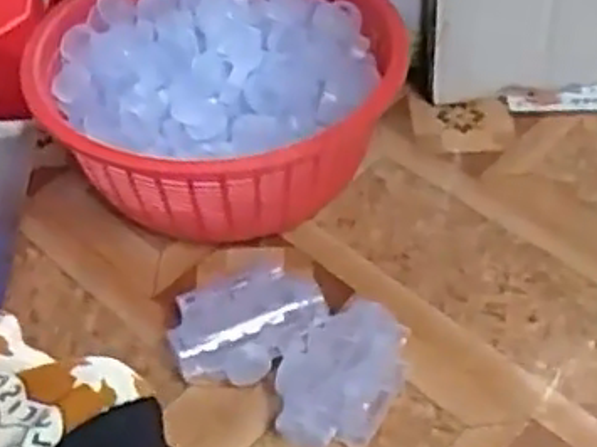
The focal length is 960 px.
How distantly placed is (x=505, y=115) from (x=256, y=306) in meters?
0.214

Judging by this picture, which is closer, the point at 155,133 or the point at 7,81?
the point at 155,133

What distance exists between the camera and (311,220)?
1.626ft

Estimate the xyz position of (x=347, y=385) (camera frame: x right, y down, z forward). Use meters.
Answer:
(0.020, 0.067, 0.393)

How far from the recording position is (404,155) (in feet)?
1.753

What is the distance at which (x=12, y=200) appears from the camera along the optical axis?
3.415 feet

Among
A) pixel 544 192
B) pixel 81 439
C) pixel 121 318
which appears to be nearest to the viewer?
pixel 81 439

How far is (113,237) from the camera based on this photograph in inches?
19.58

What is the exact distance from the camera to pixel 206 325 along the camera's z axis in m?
0.416

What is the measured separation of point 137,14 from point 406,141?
0.535 ft

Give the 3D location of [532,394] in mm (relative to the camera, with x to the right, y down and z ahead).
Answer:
(102, 74, 412)

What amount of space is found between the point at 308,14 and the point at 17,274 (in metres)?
0.209

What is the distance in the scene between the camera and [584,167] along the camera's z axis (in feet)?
1.703

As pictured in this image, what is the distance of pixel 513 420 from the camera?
403mm

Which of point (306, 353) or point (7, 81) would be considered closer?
point (306, 353)

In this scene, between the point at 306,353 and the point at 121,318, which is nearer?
the point at 306,353

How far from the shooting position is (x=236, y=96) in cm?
48.9

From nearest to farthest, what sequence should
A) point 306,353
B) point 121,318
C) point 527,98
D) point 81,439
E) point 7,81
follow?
1. point 81,439
2. point 306,353
3. point 121,318
4. point 527,98
5. point 7,81

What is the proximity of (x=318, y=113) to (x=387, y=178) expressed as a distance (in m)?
0.068

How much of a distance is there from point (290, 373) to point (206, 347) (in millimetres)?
38

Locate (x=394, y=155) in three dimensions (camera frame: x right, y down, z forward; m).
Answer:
(0.053, -0.038, 0.531)

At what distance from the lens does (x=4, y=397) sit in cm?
32.1

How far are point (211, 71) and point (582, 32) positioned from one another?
0.219 m
